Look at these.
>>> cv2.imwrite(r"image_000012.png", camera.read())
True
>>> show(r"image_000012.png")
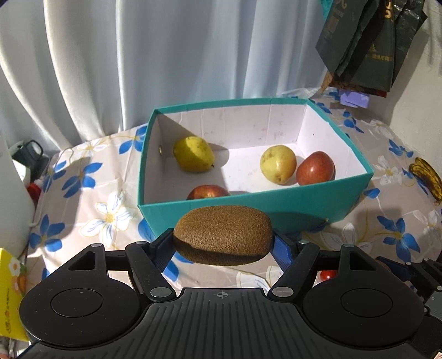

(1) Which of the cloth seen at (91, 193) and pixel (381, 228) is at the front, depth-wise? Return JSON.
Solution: {"value": "pixel (381, 228)"}
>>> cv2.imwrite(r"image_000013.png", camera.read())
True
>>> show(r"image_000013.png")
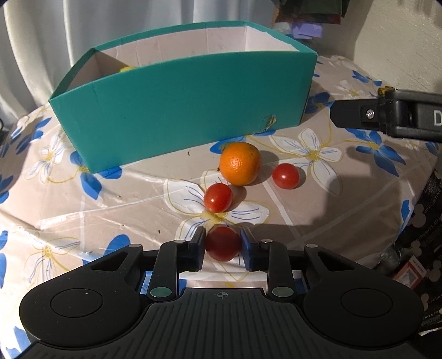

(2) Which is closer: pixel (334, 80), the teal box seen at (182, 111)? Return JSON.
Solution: {"value": "teal box seen at (182, 111)"}
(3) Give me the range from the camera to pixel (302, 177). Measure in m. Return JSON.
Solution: {"value_m": 0.213}
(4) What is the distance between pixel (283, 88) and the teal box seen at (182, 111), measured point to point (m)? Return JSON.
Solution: {"value_m": 0.113}
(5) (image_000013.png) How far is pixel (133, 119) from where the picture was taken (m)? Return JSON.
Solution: {"value_m": 0.183}
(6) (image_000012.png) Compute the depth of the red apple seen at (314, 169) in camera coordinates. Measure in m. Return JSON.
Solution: {"value_m": 0.294}
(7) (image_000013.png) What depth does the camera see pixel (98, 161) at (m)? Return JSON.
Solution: {"value_m": 0.207}
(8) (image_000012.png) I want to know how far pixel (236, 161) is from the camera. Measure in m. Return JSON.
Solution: {"value_m": 0.388}
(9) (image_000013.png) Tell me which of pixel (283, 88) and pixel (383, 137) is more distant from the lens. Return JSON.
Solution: {"value": "pixel (383, 137)"}
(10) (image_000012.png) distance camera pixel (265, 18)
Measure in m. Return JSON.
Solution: {"value_m": 0.403}
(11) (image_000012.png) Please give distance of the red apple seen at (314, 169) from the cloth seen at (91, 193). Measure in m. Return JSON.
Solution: {"value_m": 0.393}
